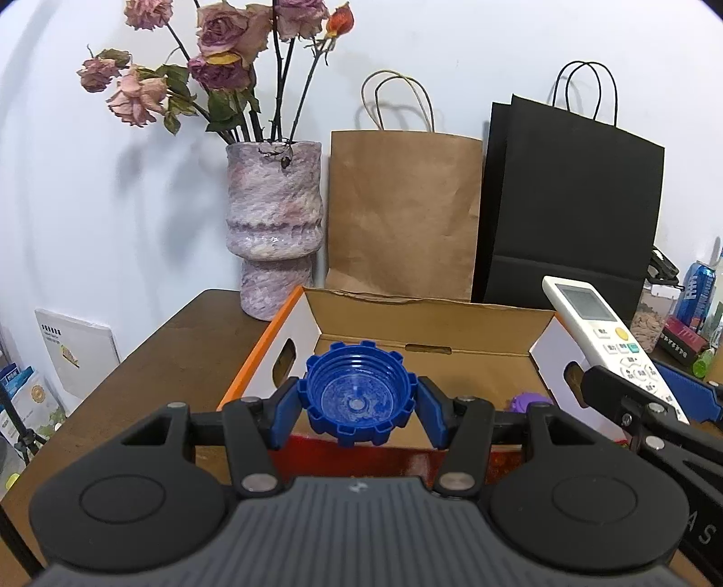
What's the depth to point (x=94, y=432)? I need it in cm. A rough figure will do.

around 23 centimeters

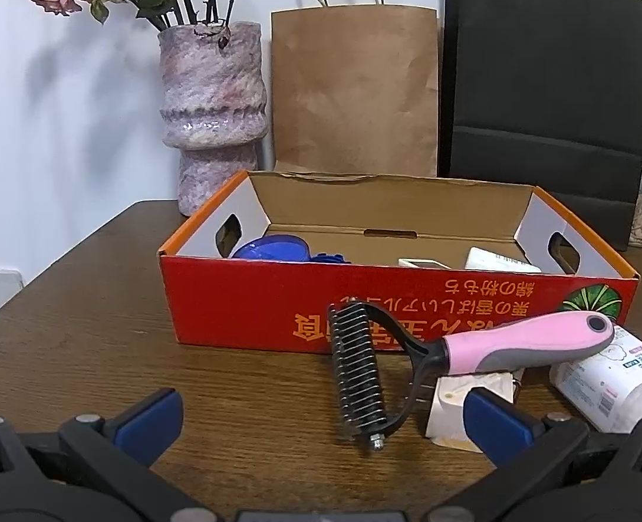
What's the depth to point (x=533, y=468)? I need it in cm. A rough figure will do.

around 7 centimeters

